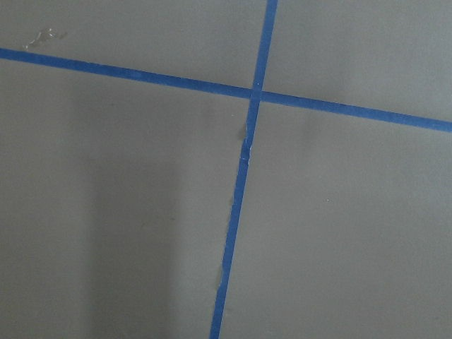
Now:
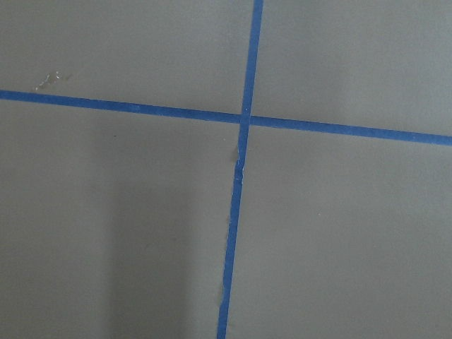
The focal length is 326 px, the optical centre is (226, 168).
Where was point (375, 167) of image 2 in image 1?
[390, 154]
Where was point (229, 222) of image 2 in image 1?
[232, 204]
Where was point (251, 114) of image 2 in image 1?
[263, 89]
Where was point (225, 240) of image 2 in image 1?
[227, 222]
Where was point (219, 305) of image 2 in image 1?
[217, 288]
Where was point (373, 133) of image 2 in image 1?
[391, 117]
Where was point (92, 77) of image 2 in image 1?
[89, 37]
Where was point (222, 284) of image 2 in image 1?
[221, 268]
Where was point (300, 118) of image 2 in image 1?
[315, 96]
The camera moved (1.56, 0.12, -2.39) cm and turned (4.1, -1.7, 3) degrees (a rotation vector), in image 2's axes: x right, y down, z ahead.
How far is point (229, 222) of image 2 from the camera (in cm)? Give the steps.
Match in image 1: (232, 204)
Lens distortion: small
Corrected for the turn = (232, 204) rotated by (-4.1, 1.7, -3) degrees = (244, 227)
Parallax in x = 244 − 229 = 15 px
Pixels from centre = 244 − 226 = 18 px
Depth = (focal length × move right − pixels from centre × move ahead) ÷ parallax = (326 × 1.56 − 18 × (-2.39)) ÷ 15 = (508.56 − (-43.02)) ÷ 15 = 551.58 ÷ 15 = 36.8 cm
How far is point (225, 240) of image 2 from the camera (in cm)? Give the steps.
Match in image 1: (227, 222)
Lens distortion: small
Corrected for the turn = (227, 222) rotated by (-4.1, 1.7, -3) degrees = (240, 246)
Parallax in x = 240 − 225 = 15 px
Pixels from centre = 240 − 226 = 14 px
Depth = (focal length × move right − pixels from centre × move ahead) ÷ parallax = (326 × 1.56 − 14 × (-2.39)) ÷ 15 = (508.56 − (-33.46)) ÷ 15 = 542.02 ÷ 15 = 36.1 cm
